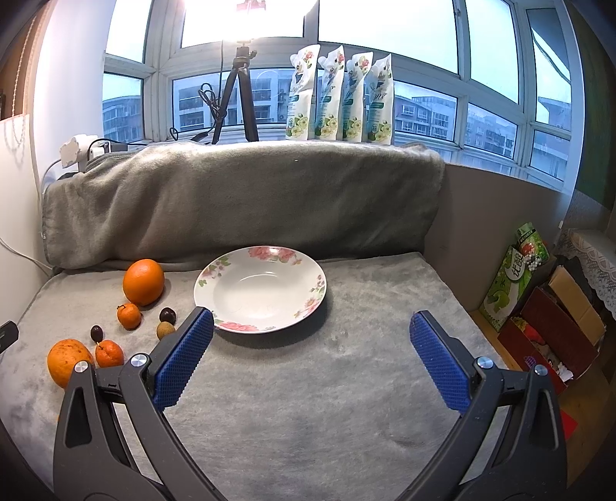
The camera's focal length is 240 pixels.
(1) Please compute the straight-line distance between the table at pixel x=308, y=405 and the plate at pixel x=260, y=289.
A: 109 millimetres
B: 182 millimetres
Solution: B
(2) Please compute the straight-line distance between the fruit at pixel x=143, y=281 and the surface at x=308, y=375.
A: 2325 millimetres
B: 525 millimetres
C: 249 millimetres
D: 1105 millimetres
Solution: C
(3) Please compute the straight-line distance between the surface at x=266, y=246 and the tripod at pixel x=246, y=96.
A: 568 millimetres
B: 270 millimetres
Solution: B
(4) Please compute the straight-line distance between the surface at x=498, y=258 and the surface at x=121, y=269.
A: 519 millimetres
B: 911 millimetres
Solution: B
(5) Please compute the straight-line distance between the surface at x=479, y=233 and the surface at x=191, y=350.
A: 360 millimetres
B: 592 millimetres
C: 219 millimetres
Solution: B
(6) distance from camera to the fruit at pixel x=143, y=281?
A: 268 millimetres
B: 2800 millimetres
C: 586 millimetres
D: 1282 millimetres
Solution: A
